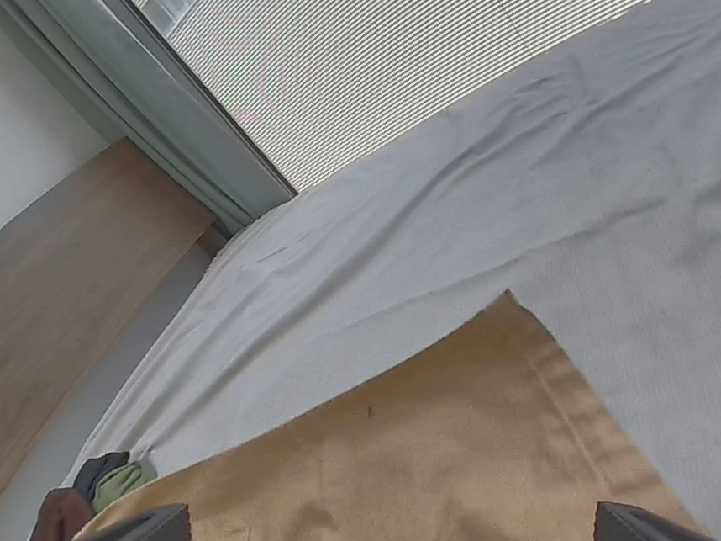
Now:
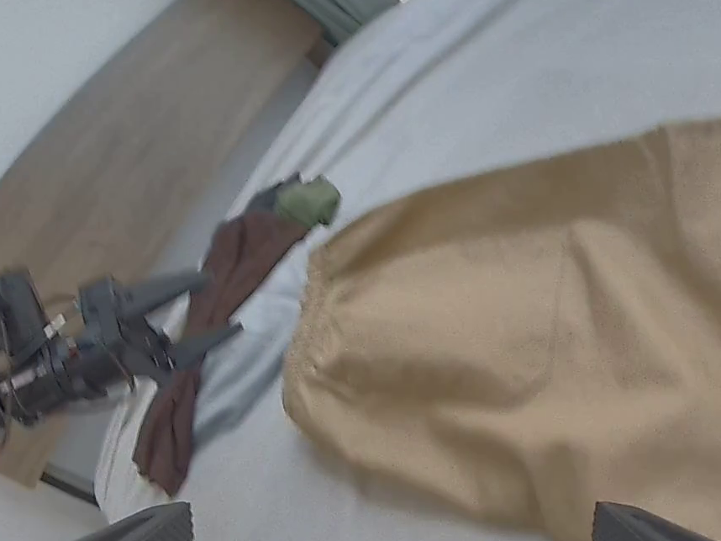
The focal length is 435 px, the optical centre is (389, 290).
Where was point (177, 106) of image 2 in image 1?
[43, 310]
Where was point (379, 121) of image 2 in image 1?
[215, 397]
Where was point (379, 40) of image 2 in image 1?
[257, 252]
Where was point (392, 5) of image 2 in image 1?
[283, 201]
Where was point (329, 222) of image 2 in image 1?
hidden
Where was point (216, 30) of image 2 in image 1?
[96, 223]
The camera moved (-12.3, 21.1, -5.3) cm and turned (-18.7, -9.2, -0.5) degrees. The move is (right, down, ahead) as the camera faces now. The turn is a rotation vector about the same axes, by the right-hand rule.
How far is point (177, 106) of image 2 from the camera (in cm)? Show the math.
In image 1: (43, 310)
Lens distortion: too large to triangulate
Depth by eye ≈ 99.1 cm
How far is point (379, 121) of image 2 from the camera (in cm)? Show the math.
In image 1: (215, 397)
Lens distortion: too large to triangulate
Depth by eye ≈ 64.6 cm
